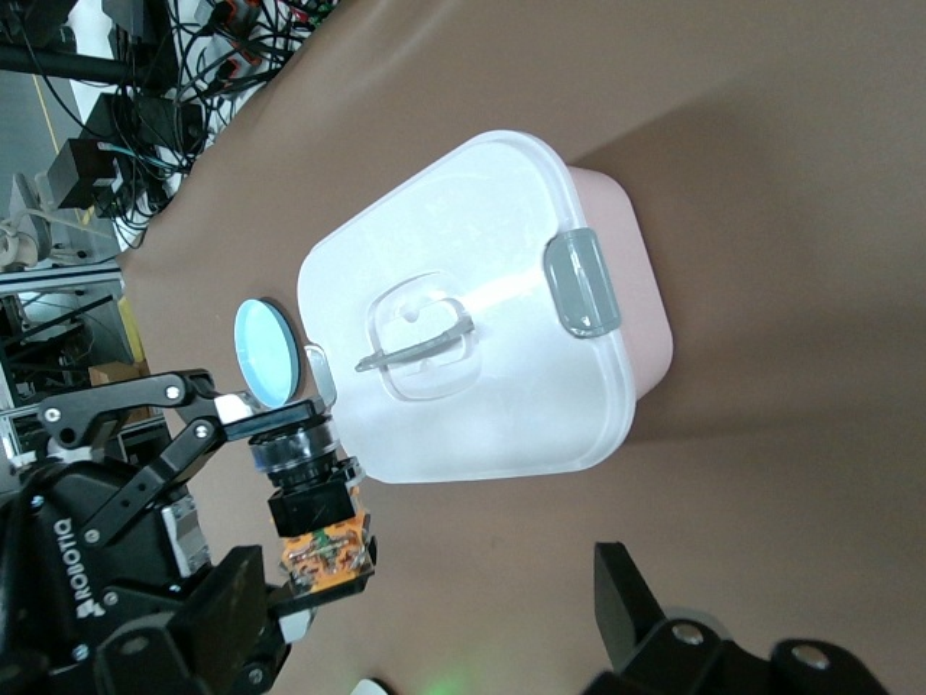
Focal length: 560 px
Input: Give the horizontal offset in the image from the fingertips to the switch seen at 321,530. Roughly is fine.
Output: 0.05 m left.
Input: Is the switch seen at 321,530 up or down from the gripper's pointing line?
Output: It's down.
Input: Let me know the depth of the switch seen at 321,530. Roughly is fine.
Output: Looks like 0.23 m.
